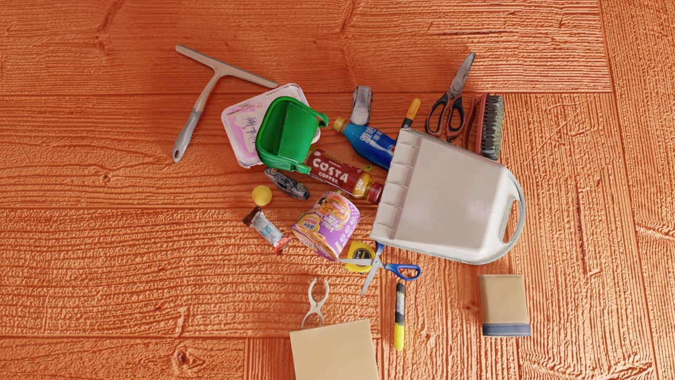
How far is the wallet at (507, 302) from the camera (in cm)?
90.3
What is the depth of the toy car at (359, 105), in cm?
100.7
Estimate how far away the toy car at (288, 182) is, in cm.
96.0
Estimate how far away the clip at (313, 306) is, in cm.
91.1
